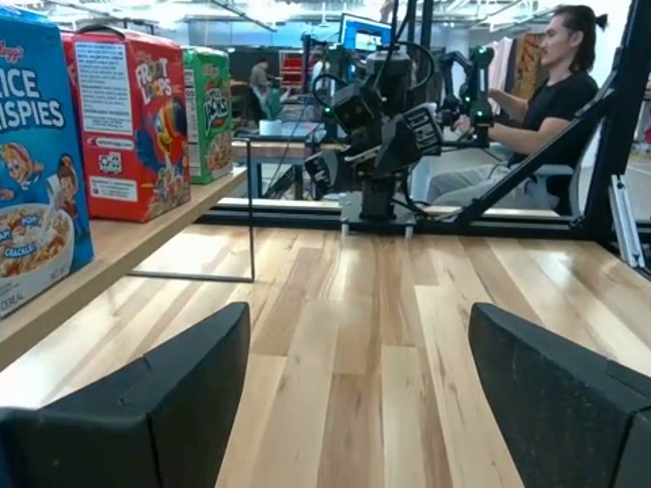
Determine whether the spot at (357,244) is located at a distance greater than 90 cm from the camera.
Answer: no
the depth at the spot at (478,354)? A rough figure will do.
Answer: ~10 cm
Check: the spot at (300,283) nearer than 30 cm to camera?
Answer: no
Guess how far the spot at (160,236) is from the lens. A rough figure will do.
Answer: ~30 cm
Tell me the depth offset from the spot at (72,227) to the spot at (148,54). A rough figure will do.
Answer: ~7 cm
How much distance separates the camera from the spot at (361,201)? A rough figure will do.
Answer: ~82 cm
